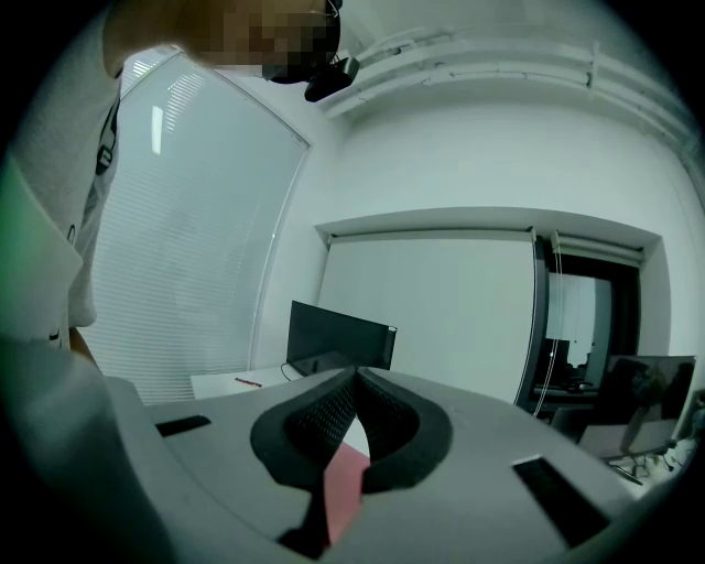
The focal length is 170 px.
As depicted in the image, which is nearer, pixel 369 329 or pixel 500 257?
pixel 369 329

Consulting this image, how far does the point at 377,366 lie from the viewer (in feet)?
1.785

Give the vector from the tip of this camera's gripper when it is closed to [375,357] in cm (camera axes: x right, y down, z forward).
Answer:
(7.9, 20.8, 44.9)

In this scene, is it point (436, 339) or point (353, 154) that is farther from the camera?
point (353, 154)

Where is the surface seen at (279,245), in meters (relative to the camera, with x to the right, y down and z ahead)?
(-0.502, -0.256, 1.040)

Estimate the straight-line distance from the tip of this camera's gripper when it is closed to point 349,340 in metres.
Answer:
0.553

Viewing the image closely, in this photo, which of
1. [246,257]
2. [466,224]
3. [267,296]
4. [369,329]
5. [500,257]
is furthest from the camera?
[267,296]

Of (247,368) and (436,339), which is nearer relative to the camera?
(436,339)

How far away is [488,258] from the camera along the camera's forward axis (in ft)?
2.322

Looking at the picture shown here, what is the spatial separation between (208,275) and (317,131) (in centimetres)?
141.5

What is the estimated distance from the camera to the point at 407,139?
3.175 feet

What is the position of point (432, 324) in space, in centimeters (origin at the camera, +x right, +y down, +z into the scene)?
(40.5, 21.4, 80.8)

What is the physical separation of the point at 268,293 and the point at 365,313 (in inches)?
25.19

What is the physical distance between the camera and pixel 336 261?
1248 mm

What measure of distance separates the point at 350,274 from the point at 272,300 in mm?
557

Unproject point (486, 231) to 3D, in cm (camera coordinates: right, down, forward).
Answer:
(70.3, -27.5, 73.2)

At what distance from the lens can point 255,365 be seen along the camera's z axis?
944 mm

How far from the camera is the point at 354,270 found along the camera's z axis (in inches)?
45.01

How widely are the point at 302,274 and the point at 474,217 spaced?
1.151 metres

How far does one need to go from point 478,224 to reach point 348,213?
31.25 inches

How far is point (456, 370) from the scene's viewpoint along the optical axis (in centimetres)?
69.3

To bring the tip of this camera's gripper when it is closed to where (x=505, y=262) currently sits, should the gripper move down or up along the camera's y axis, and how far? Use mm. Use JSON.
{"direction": "up", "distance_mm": 156}

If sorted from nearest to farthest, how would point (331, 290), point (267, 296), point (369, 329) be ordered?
point (369, 329)
point (267, 296)
point (331, 290)

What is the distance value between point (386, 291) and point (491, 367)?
0.691 m

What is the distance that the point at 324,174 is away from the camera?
49.58 inches

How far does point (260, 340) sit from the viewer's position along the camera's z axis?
3.205ft

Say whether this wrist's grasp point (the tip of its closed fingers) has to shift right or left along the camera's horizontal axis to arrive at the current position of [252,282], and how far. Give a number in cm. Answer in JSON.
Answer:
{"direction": "left", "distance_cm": 62.2}
